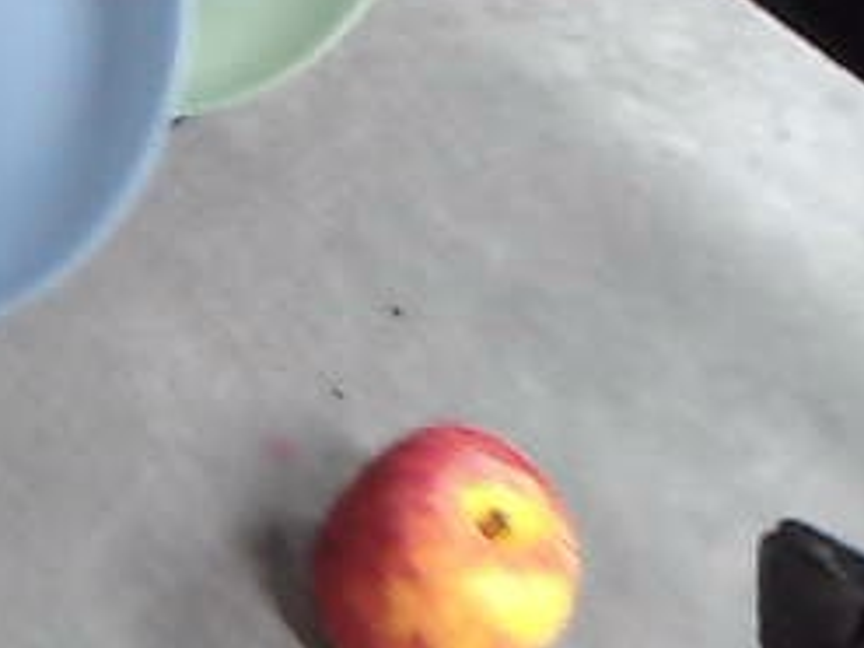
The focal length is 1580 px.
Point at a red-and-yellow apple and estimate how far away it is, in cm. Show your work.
Position in the image: (449, 565)
Edges: (335, 647), (547, 488)
Apparent size = sqrt((547 - 335)^2 + (647 - 488)^2) = 265 px
Physical size ≈ 7.8 cm
Distance from the camera = focal length * physical size / apparent size = 1580 * 7.8 / 265 = 46.5 cm
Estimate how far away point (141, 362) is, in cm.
52.3
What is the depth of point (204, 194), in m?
0.59
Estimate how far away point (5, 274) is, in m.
0.44
